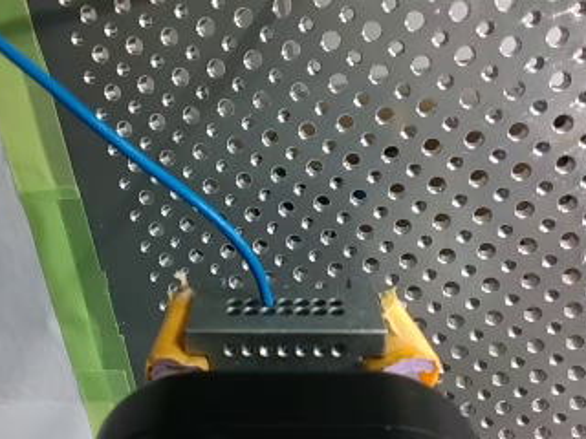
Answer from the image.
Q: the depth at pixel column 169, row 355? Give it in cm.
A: It's 11.2 cm away.
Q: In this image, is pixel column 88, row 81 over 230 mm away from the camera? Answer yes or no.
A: Yes
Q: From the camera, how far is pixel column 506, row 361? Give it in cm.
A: I'd estimate 31.5 cm.
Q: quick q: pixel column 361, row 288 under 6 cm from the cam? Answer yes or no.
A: No
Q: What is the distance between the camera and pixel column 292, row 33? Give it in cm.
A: Looks like 27.4 cm.
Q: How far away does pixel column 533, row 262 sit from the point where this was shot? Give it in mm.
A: It's roughly 294 mm from the lens.
